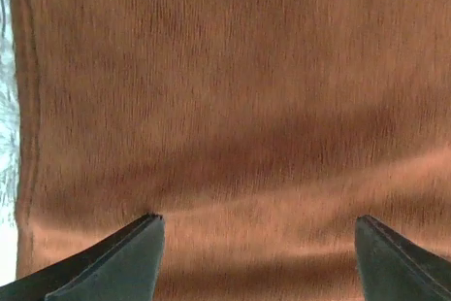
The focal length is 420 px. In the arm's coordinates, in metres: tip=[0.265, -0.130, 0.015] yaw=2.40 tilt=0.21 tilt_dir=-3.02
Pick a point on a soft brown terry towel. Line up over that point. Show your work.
Soft brown terry towel: pixel (285, 82)
Going straight down, the gripper lands at: (253, 194)
Offset right in the picture: about 0.011 m
Offset up in the picture: about 0.047 m
Picture right, in the arm's axes = (cos(yaw), sin(yaw)) = (cos(2.40), sin(2.40)) = (-0.737, 0.675)
Picture up, in the arm's axes = (-sin(yaw), cos(yaw)) = (-0.675, -0.737)
Move = offset right * picture right + offset up * picture up = 0.011 * (-0.737, 0.675) + 0.047 * (-0.675, -0.737) = (-0.040, -0.027) m
Goal = tip + move = (0.265, -0.130) + (-0.040, -0.027) = (0.225, -0.157) m
Length of the move = sqrt((-0.040)^2 + (-0.027)^2) = 0.048 m
Lined up to begin with (within 0.02 m)? 0.048 >= 0.02, so no
